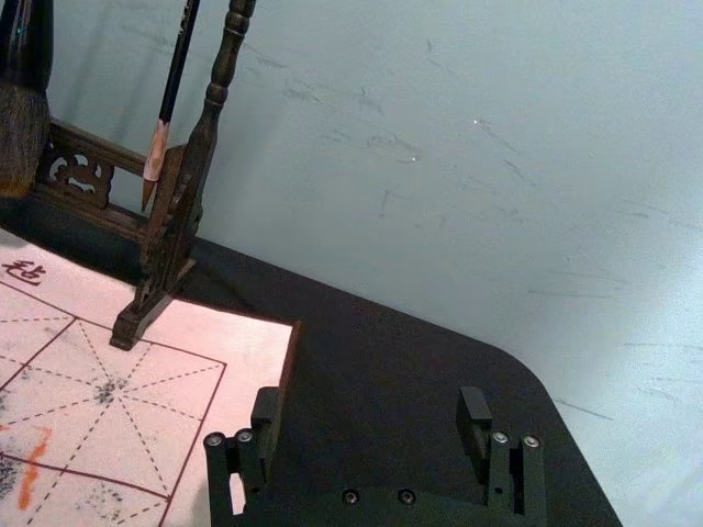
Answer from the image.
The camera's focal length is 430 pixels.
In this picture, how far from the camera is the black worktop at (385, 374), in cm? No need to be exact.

35

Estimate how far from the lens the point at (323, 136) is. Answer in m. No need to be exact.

0.39

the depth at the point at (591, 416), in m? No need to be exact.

0.52

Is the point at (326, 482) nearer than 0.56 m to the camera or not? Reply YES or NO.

YES.

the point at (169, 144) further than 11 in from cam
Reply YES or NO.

YES.

